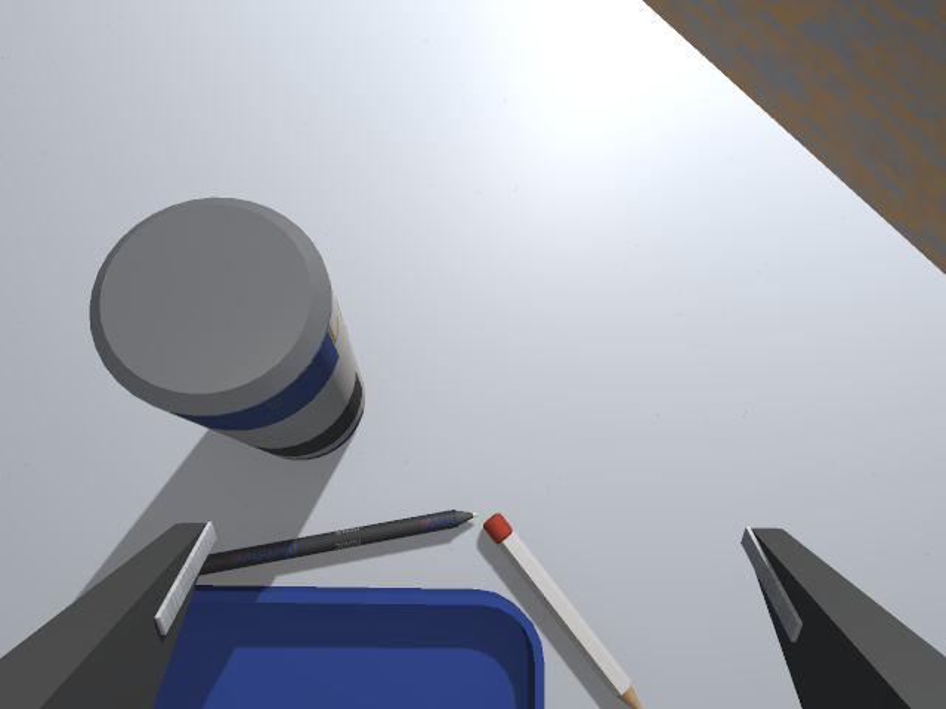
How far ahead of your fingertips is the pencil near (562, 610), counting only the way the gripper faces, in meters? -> 0.083 meters
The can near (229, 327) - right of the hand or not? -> no
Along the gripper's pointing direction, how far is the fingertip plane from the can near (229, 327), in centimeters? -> 3.8 centimeters
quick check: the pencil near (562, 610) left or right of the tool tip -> right
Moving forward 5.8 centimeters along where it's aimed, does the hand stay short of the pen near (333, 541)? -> yes
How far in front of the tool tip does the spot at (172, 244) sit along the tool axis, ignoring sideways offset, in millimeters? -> 50 millimeters
